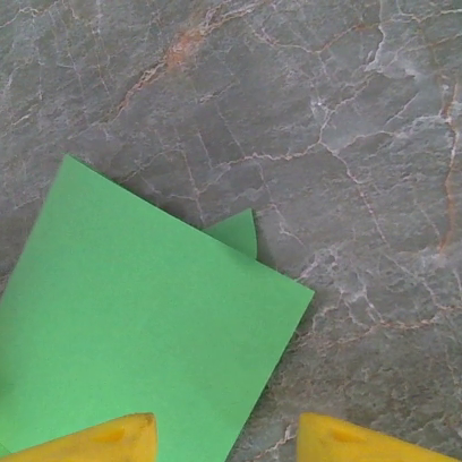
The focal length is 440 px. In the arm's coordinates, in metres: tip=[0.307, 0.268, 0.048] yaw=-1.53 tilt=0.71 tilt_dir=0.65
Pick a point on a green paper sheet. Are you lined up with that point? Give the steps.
Green paper sheet: pixel (129, 311)
Spot straight below the gripper: (278, 407)
Offset right in the picture ≈ -0.044 m
Offset up in the picture ≈ 0.026 m
Picture right, in the arm's axes = (cos(yaw), sin(yaw)) = (cos(-1.53), sin(-1.53)) = (0.041, -0.999)
Picture up, in the arm's axes = (-sin(yaw), cos(yaw)) = (0.999, 0.041)
Move = offset right * picture right + offset up * picture up = -0.044 * (0.041, -0.999) + 0.026 * (0.999, 0.041) = (0.024, 0.045) m
New position = tip + move = (0.307, 0.268) + (0.024, 0.045) = (0.331, 0.313) m
Distance to move = sqrt(0.024^2 + 0.045^2) = 0.051 m
Lined up (within 0.02 m)? 0.051 >= 0.02, so no
